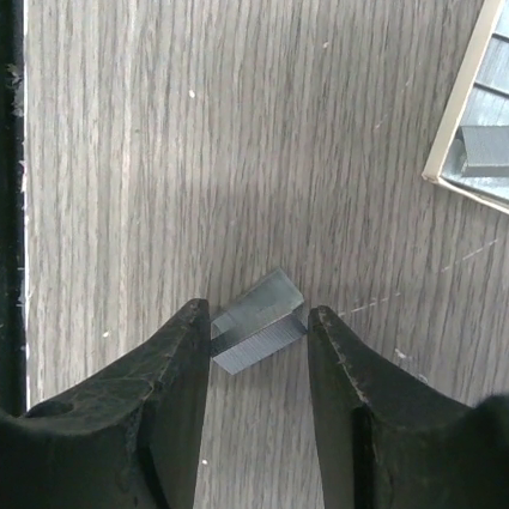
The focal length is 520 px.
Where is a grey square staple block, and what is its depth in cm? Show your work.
Pixel: (258, 325)
Endpoints: (237, 298), (275, 351)
Span in the image = sqrt((275 - 237)**2 + (351 - 298)**2) = 65 px
Actual span ~ 2.0 cm
Depth = focal length * actual span / span in the image = 520 * 2.0 / 65 = 16.0 cm
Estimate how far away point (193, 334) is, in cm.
11.6
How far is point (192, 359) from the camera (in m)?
0.11
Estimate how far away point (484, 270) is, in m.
0.16
